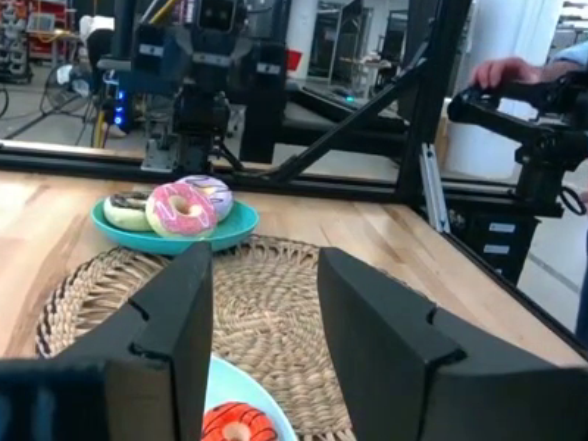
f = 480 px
* **left or right from the gripper to the lilac-white donut at pixel (210,185):** left
* **gripper approach distance the lilac-white donut at pixel (210,185):** 14.8in
